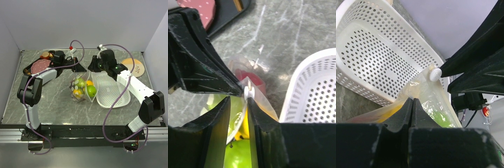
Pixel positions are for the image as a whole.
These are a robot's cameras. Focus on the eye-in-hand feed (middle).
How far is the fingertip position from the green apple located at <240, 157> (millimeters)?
Approximately 126 mm.
